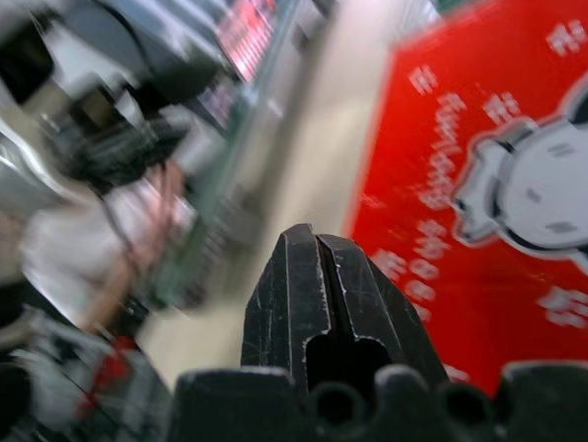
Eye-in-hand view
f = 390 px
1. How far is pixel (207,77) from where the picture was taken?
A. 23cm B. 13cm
A. 23cm
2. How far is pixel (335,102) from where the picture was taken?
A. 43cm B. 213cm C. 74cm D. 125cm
A. 43cm
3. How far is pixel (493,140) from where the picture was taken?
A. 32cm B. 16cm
B. 16cm
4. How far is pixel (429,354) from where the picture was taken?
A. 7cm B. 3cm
A. 7cm
